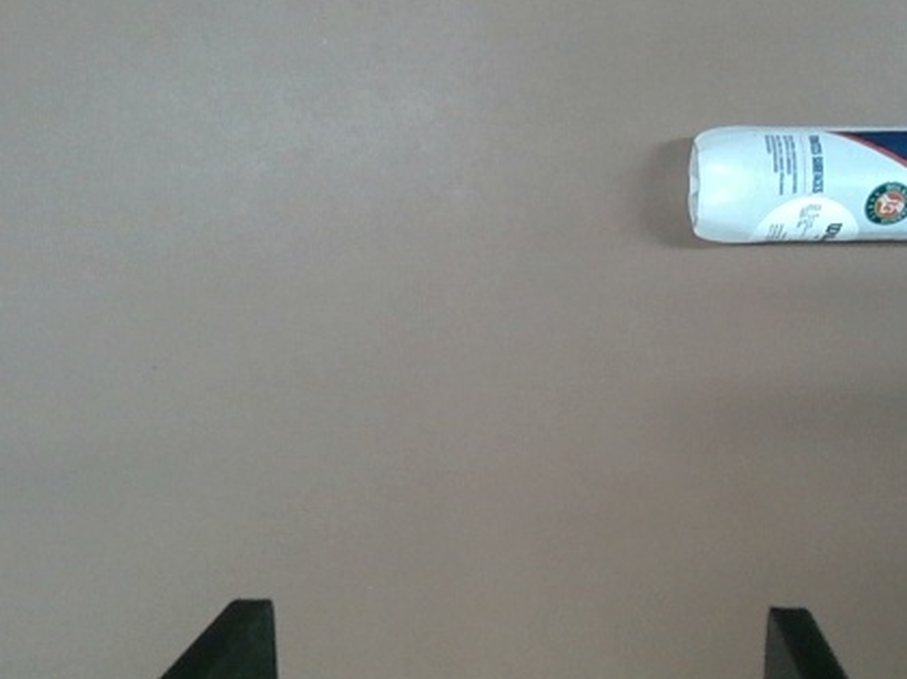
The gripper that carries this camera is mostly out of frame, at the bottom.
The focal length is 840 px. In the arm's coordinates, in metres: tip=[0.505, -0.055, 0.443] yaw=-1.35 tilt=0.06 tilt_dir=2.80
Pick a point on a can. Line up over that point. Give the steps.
Can: at (766, 181)
Going straight down, the gripper lands at: (581, 338)
Gap right in the image ≈ 0.117 m
Gap up in the image ≈ 0.107 m
Image right, in the arm's axes = (cos(yaw), sin(yaw)) = (cos(-1.35), sin(-1.35)) = (0.219, -0.976)
Image up, in the arm's axes = (-sin(yaw), cos(yaw)) = (0.976, 0.219)
Move = gap right · image right + gap up · image up = 0.117 · (0.219, -0.976) + 0.107 · (0.976, 0.219) = (0.130, -0.091) m
Goal = tip + move = (0.505, -0.055) + (0.130, -0.091) = (0.635, -0.146) m
Length of the move = √(0.130² + (-0.091)²) = 0.159 m
Lined up to begin with (within 0.02 m)? 0.159 ≥ 0.02, so no
